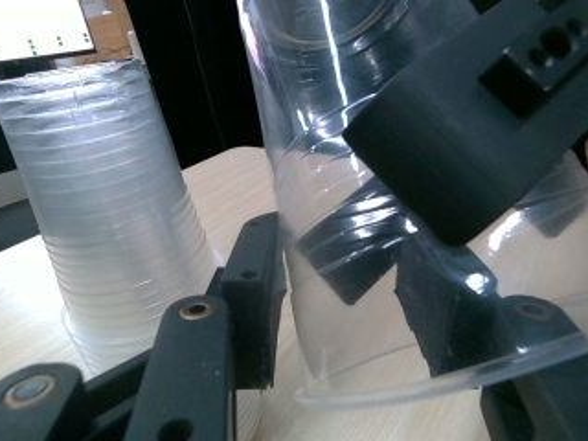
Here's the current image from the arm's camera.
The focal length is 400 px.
How far away from the viewer does the spot at pixel (x=81, y=324) sit in inches?
6.1
What's the camera's distance to the spot at pixel (x=96, y=384) in inches?
2.5
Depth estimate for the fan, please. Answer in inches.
fan not visible
Distance of the lit monitor from the lens in inches?
54.1
